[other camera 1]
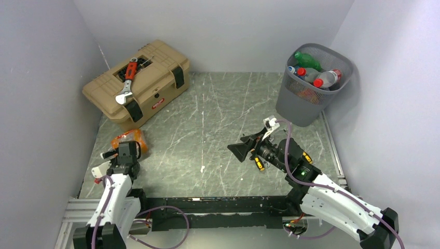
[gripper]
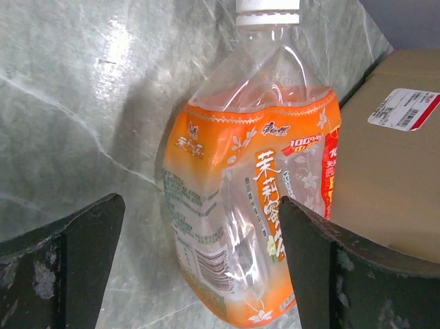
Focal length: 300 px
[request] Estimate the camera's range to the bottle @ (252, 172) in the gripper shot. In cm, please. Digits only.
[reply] 16.9
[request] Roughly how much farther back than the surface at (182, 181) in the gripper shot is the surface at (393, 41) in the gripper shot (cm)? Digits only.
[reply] 18.7
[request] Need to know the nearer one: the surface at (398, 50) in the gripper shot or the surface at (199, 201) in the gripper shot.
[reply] surface at (199, 201) in the gripper shot
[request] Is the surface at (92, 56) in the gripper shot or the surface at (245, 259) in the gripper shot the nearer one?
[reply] surface at (92, 56) in the gripper shot
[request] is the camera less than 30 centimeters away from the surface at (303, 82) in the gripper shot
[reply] Yes
